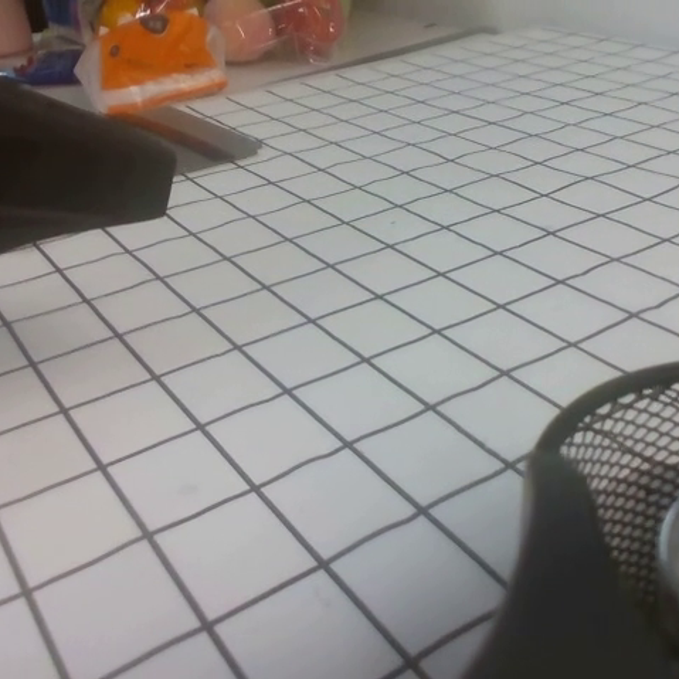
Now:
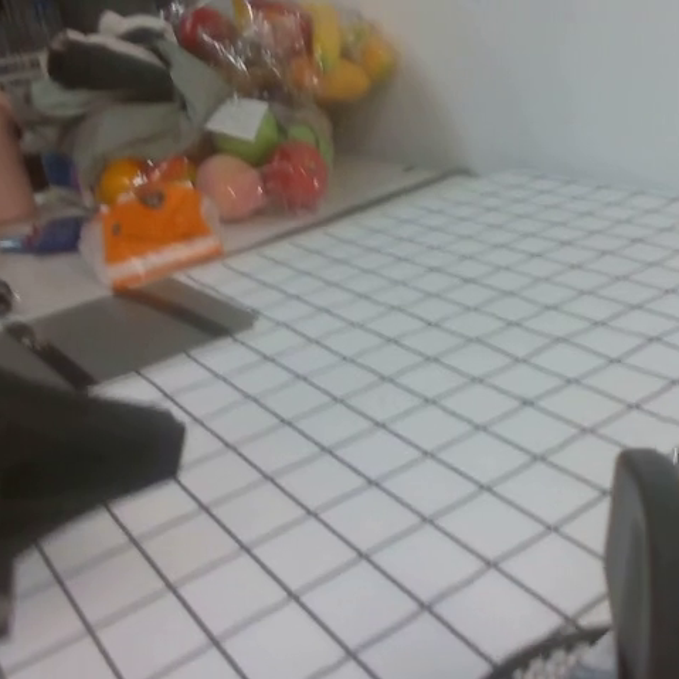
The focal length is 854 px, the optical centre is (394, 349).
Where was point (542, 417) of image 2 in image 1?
[565, 246]
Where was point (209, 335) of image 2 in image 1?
[209, 160]
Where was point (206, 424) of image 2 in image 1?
[202, 238]
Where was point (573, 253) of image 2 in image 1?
[605, 103]
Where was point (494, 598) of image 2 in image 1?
[504, 402]
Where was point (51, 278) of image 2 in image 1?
hidden
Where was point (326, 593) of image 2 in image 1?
[322, 389]
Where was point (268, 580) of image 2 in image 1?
[261, 376]
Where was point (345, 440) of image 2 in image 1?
[351, 258]
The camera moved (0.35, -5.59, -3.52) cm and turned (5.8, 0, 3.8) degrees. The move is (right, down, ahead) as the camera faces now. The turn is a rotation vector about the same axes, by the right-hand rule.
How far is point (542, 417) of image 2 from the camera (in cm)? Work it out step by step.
Match in image 1: (565, 246)
Lens distortion: small
With the camera's turn undone = (565, 246) rotated by (-5.8, 0, -3.8) degrees = (559, 322)
Disparity in y = 322 - 417 = -95 px
Pixels from centre = 322 - 349 = -27 px
Depth = (focal length * move down - pixels from centre * move ahead) / disparity = (854 * (-5.59) - (-27) * (-3.52)) / (-95) = (-4773.86 - 95.04) / (-95) = -4868.9 / (-95) = 51.3 cm
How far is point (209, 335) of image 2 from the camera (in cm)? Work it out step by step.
Match in image 1: (209, 160)
Lens distortion: small
With the camera's turn undone = (209, 160) rotated by (-5.8, 0, -3.8) degrees = (203, 261)
Disparity in y = 261 - 335 = -74 px
Pixels from centre = 261 - 349 = -88 px
Depth = (focal length * move down - pixels from centre * move ahead) / disparity = (854 * (-5.59) - (-88) * (-3.52)) / (-74) = (-4773.86 - 309.76) / (-74) = -5083.62 / (-74) = 68.7 cm
